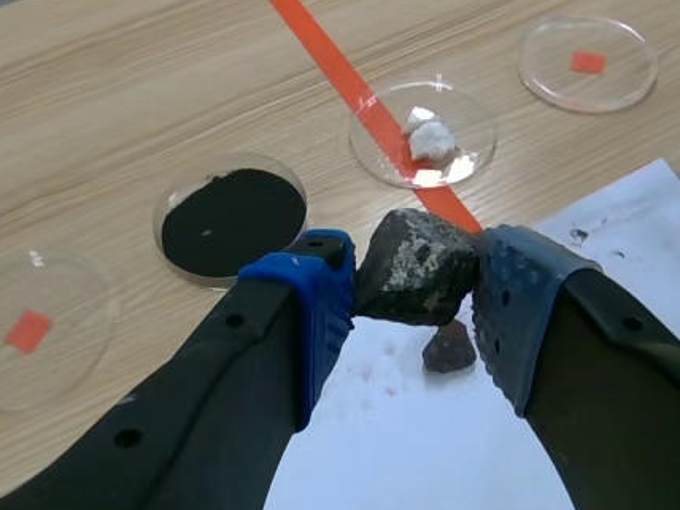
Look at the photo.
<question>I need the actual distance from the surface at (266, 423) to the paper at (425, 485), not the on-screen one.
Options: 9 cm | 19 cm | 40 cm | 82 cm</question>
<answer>19 cm</answer>
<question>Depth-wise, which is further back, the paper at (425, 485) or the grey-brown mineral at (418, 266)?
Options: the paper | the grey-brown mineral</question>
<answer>the paper</answer>
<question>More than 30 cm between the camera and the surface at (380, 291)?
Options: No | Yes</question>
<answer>No</answer>
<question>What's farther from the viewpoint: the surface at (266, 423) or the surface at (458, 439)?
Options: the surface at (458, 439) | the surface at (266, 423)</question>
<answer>the surface at (458, 439)</answer>
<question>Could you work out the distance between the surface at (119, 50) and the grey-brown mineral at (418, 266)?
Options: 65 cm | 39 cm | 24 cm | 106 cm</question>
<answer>39 cm</answer>
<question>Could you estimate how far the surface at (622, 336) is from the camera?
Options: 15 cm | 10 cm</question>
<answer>10 cm</answer>
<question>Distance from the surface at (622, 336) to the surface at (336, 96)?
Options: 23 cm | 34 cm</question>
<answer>34 cm</answer>
